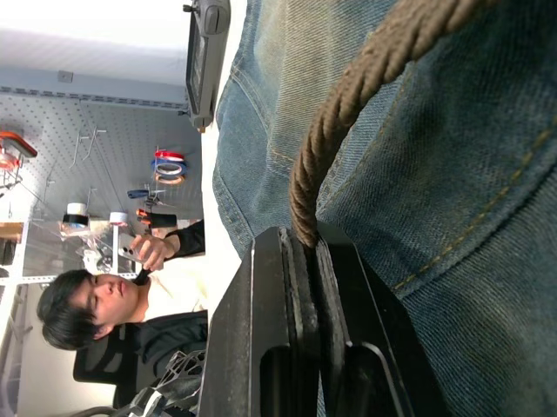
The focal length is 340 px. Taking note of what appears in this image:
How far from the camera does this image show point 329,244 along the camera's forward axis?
76 mm

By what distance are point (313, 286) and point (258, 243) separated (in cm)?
1.5

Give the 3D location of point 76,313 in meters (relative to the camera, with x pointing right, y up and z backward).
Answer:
(-0.545, -0.297, -0.906)

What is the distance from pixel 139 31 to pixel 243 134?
0.673 metres

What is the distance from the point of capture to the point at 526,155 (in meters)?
0.070

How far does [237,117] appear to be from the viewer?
0.262 meters

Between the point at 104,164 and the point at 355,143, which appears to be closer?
the point at 355,143

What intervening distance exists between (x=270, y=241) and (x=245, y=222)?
0.132 meters

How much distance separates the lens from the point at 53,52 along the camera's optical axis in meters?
0.775

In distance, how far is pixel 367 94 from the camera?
0.216ft

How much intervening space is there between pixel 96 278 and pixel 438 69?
3.449 ft

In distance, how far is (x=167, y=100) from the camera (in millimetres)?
805

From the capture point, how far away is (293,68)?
147 millimetres

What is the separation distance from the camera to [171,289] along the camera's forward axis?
102.3cm

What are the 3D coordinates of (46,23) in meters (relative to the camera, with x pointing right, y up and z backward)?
(-0.487, 0.381, -0.707)

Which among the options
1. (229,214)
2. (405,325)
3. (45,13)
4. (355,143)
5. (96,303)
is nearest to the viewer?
(405,325)

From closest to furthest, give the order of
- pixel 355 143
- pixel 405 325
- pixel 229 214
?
pixel 405 325 → pixel 355 143 → pixel 229 214

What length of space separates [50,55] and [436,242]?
966 mm

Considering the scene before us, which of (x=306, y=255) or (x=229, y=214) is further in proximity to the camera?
(x=229, y=214)

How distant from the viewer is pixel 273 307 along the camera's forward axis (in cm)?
6.0

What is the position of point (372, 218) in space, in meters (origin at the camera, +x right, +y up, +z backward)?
(0.029, -0.004, -0.102)
